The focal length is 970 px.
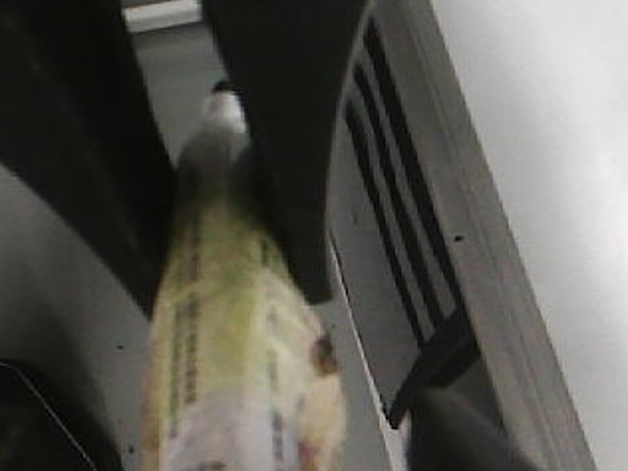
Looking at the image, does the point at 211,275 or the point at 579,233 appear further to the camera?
the point at 579,233

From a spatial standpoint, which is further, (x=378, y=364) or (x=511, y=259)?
(x=378, y=364)

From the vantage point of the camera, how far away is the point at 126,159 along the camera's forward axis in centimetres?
11.9

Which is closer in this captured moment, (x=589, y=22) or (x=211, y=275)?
(x=211, y=275)

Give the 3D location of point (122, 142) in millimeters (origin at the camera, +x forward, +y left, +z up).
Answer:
(119, 24, 12)

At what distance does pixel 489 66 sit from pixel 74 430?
81.6 centimetres

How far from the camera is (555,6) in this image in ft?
0.931

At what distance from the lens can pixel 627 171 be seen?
0.871ft

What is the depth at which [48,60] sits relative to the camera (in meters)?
0.096

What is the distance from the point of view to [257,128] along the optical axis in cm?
11.0

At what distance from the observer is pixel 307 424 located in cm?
11.2

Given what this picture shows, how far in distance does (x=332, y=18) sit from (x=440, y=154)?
21.0 cm

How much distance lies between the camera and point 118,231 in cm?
12.0

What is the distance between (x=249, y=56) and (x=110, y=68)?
1.15 inches

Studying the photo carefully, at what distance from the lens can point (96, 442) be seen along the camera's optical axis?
104.9cm

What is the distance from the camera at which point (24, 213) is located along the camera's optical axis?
1186 mm

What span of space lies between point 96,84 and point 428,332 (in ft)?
1.297

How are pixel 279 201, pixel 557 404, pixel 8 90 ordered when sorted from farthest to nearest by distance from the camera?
pixel 557 404 → pixel 279 201 → pixel 8 90

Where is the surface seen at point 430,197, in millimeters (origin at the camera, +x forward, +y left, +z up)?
(306, -36, 12)

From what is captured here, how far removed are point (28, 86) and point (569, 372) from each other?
207 millimetres

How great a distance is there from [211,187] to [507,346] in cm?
16.4

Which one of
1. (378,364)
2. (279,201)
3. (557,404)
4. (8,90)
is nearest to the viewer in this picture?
(8,90)

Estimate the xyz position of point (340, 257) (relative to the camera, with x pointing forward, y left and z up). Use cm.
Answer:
(65.8, -1.8, -1.5)
